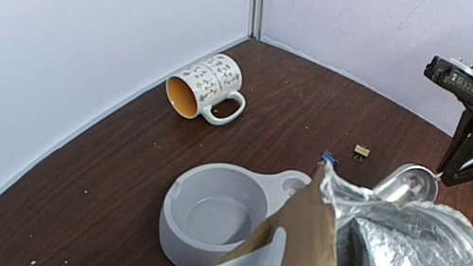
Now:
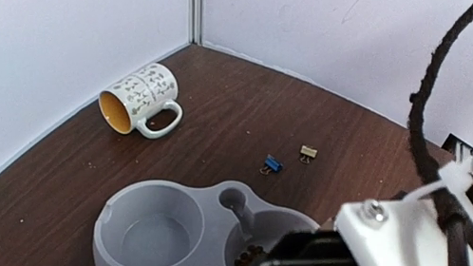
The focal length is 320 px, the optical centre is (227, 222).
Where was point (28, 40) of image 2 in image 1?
[100, 22]
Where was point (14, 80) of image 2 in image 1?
[84, 58]
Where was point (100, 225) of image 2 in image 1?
[169, 200]
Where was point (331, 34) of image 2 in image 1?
[386, 40]
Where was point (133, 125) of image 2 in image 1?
[199, 111]
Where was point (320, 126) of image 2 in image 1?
[373, 128]
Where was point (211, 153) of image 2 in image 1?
[272, 143]
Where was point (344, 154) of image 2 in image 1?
[394, 156]
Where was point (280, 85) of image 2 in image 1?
[336, 85]
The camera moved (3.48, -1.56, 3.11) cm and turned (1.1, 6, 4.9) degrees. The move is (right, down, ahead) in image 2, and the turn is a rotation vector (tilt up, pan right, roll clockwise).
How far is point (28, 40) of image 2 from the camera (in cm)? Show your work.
Same point in image 1: (100, 22)
Lens distortion: too large to triangulate
Depth by eye ≈ 41.6 cm
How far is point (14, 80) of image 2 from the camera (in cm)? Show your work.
Same point in image 1: (84, 58)
Lens distortion: too large to triangulate
Depth by eye ≈ 43.3 cm
